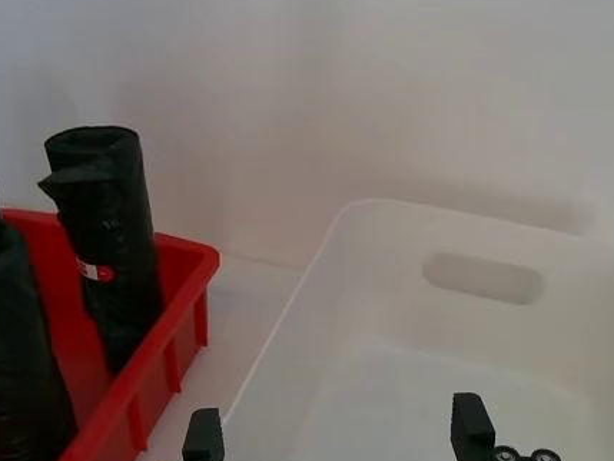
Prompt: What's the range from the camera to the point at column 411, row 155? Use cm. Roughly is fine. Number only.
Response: 41

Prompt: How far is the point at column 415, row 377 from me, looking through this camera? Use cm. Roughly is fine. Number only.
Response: 38

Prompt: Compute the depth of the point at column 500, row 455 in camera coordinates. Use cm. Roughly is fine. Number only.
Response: 14

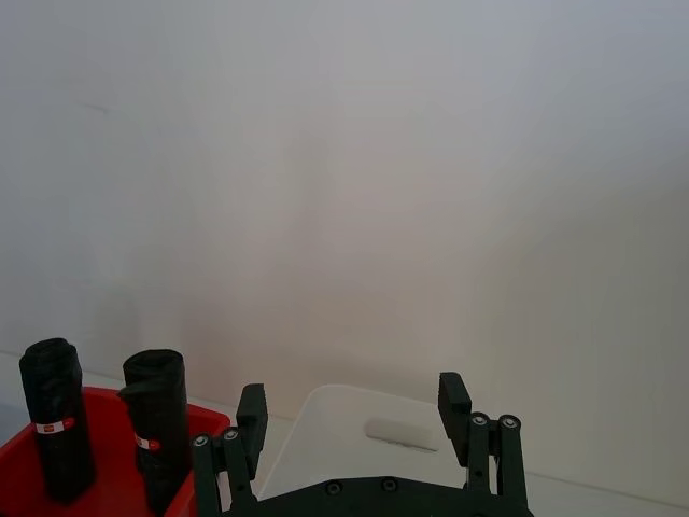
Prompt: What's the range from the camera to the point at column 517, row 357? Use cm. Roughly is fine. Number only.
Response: 45

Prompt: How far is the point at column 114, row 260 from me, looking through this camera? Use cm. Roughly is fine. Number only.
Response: 51

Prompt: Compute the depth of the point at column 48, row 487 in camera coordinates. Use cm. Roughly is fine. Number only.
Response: 39

